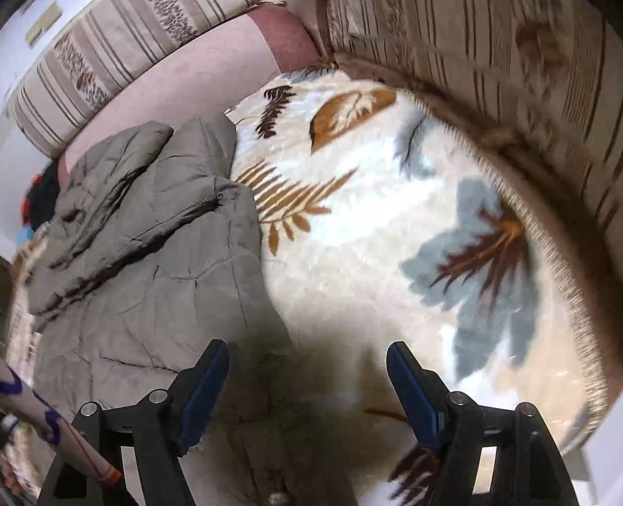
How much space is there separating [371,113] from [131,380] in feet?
1.21

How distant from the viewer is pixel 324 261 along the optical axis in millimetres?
187

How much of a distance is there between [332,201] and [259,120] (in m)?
0.25

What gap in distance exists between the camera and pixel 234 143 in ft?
1.10

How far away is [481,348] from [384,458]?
84mm

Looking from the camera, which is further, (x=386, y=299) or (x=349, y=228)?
(x=349, y=228)

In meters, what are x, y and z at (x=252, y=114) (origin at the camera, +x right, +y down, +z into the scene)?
(-0.102, -0.247, 0.408)

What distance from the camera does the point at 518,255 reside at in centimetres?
14.1

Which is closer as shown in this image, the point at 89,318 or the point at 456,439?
the point at 456,439

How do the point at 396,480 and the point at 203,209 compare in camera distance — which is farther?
the point at 203,209

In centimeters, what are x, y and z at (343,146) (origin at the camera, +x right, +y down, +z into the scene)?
(3.5, -11.5, 26.5)

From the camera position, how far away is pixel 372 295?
16.1cm

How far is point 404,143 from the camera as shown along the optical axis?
0.24m

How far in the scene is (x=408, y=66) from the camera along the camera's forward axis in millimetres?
302

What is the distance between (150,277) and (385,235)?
19.3 cm

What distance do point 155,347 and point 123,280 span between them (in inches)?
4.26

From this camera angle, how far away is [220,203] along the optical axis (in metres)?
0.23

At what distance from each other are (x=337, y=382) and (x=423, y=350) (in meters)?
0.05

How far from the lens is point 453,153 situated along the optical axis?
0.684 feet

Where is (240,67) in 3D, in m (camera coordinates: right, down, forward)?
(-0.157, -0.423, 0.469)

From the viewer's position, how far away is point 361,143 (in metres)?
0.26

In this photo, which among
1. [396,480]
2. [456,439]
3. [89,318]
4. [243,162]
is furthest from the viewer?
[243,162]

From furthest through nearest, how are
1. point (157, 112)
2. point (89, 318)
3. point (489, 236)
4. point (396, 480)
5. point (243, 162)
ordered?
point (157, 112), point (243, 162), point (89, 318), point (489, 236), point (396, 480)
